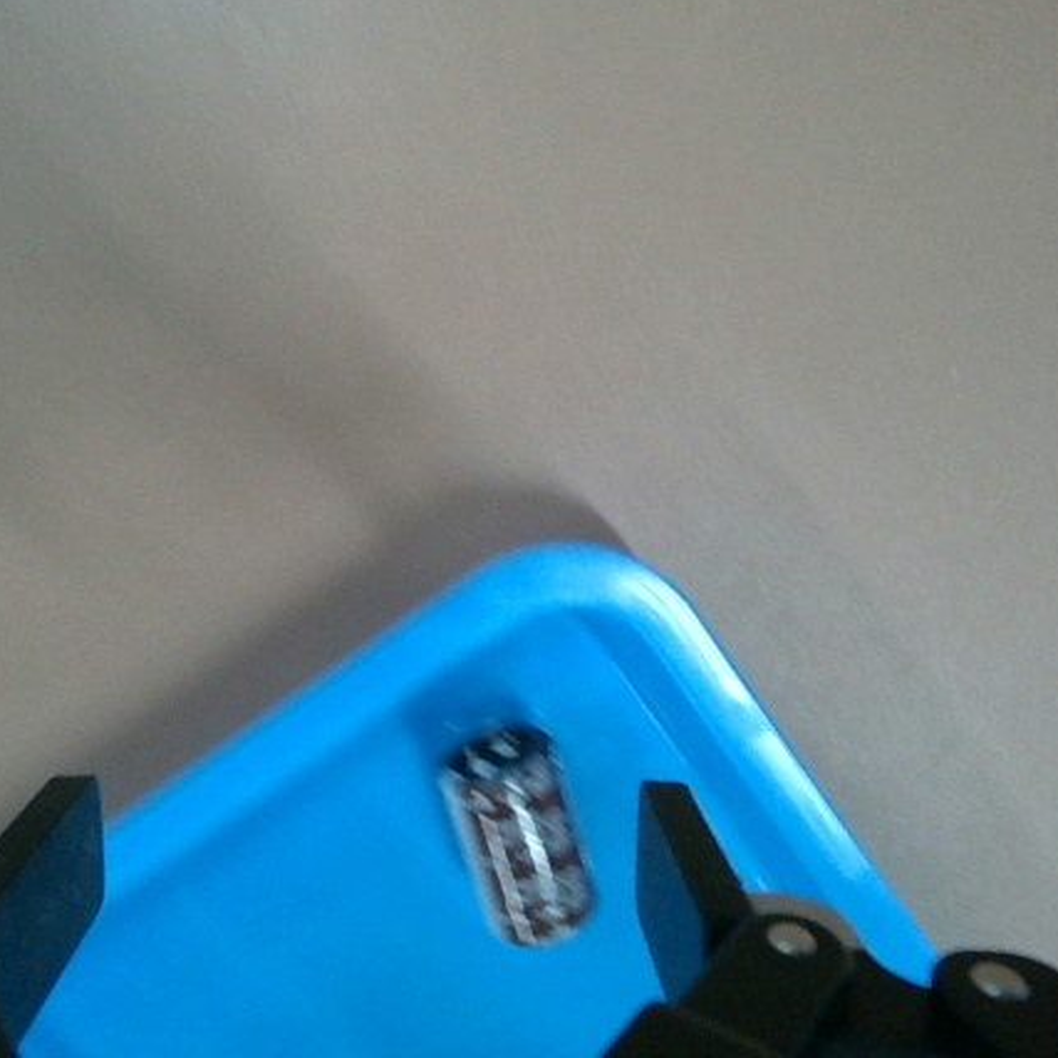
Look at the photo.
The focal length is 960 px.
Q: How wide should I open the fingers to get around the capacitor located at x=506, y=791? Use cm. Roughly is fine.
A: 3 cm.
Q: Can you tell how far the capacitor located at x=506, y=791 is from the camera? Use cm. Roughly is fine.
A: 23 cm.
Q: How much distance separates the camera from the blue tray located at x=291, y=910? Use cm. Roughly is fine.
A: 26 cm.
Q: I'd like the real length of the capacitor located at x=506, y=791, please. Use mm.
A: 53 mm.
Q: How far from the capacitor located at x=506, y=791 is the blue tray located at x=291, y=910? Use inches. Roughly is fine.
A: 3 in.
